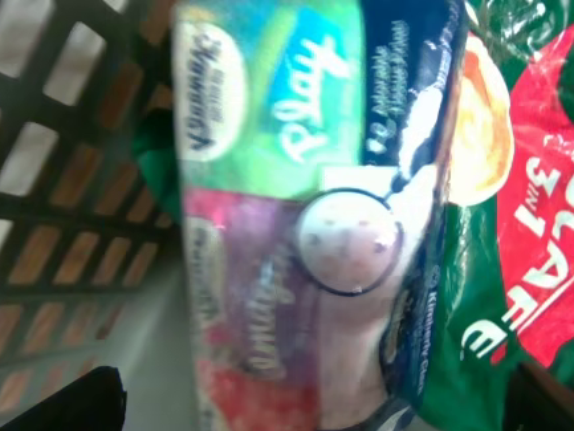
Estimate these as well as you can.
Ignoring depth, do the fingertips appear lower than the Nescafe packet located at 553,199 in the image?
yes
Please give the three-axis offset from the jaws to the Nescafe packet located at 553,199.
right by 102 mm, up by 16 mm, forward by 77 mm
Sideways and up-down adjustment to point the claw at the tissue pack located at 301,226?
right by 7 mm, up by 25 mm
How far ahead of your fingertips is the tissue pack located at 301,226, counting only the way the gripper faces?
32 mm
